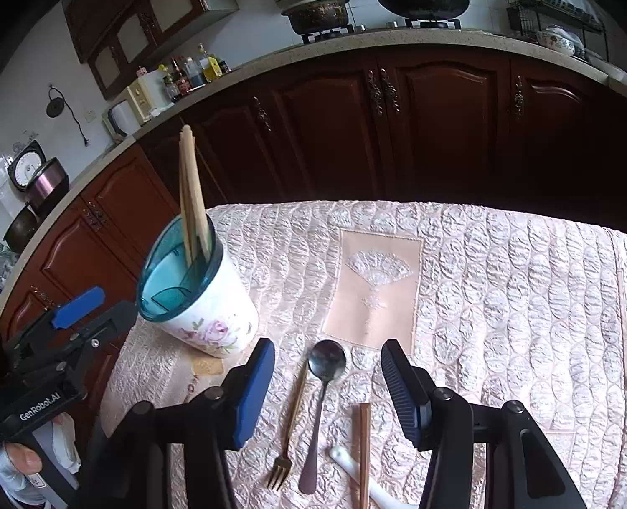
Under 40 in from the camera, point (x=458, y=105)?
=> Yes
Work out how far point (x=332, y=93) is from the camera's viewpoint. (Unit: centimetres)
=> Approx. 69.0 cm
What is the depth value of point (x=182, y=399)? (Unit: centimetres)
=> Approx. 25.3 cm
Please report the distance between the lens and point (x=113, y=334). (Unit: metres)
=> Approx. 0.114 m
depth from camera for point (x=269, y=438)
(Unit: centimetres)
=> Approx. 20.3 cm
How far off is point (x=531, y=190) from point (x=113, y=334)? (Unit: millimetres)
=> Approx. 1070 mm
